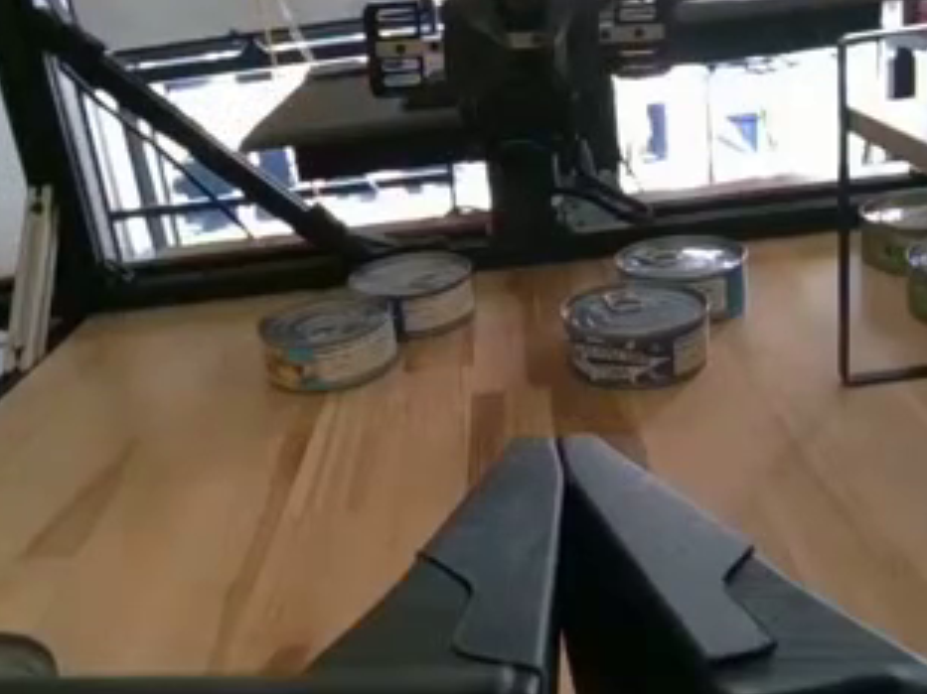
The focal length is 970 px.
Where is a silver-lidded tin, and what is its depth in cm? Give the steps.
Position in the image: (639, 323)
Endpoints: (570, 336), (707, 336)
Apparent size = 707 − 570 = 137 px
True size ≈ 7.8 cm
Depth = focal length × true size / apparent size = 970 × 7.8 / 137 = 55.2 cm
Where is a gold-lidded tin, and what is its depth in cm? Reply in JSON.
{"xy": [916, 215], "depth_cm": 65.1}
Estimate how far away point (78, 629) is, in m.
0.394
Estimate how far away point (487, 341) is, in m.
0.625
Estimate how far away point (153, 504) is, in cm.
48.3
